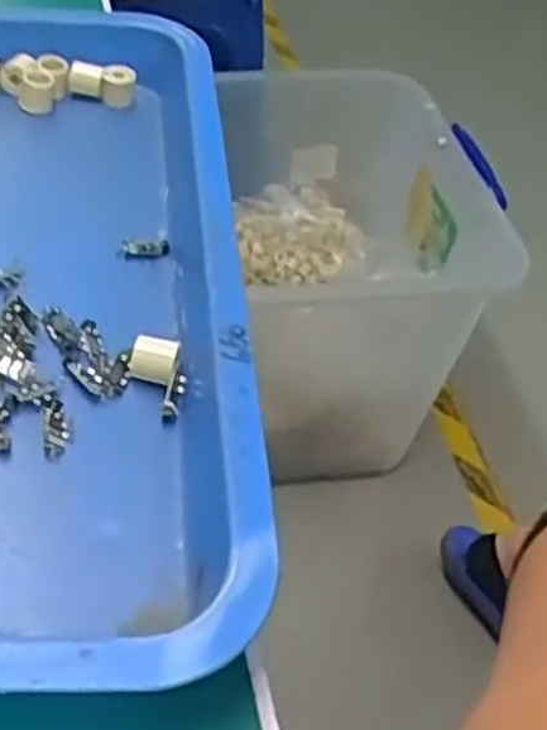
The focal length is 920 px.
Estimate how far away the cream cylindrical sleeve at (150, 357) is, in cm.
39.8
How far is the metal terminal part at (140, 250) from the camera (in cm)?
46.3
